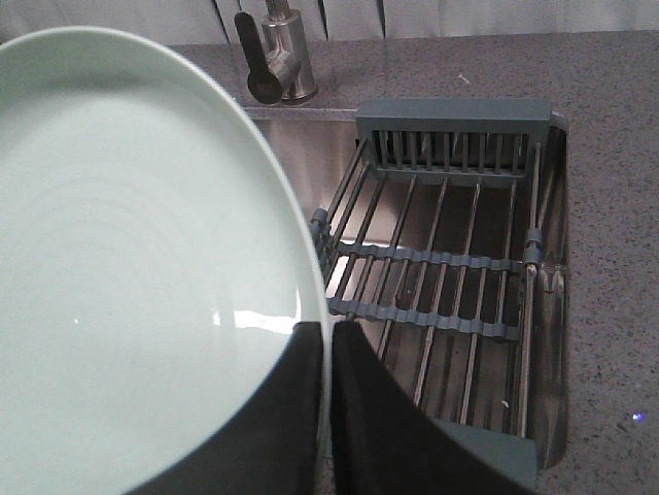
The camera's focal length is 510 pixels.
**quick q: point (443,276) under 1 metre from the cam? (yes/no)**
Yes.

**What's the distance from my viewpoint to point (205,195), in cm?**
About 14.8 centimetres from the camera.

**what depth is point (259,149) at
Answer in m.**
0.131 metres from the camera.

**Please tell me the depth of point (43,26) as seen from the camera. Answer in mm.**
It's about 857 millimetres away.

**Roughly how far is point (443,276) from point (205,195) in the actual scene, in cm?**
They're about 33.2 centimetres apart.

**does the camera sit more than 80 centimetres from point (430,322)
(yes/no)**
No.

